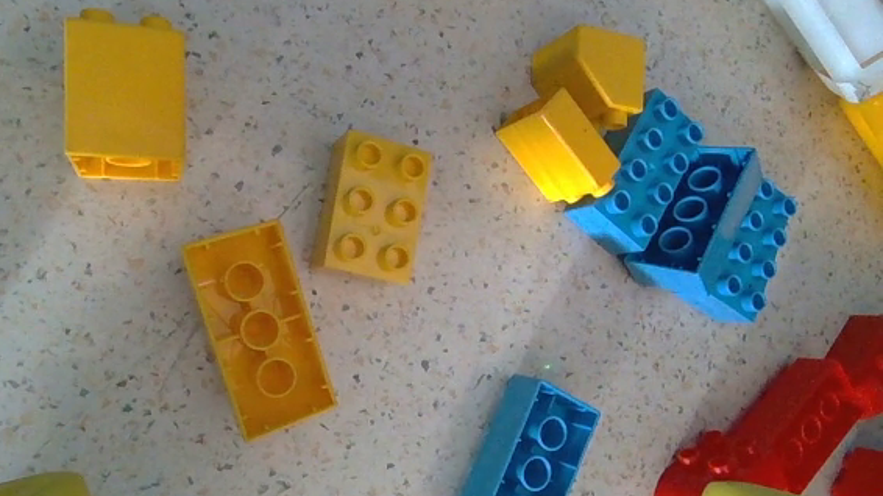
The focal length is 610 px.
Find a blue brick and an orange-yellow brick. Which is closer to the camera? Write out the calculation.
Blue brick: at (526, 468), depth: about 23.1 cm
Orange-yellow brick: at (259, 328), depth: about 19.4 cm
Comparison: 19.4 < 23.1
Answer: orange-yellow brick
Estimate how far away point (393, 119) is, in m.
0.232
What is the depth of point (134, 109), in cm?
17.0
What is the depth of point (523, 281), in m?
0.250
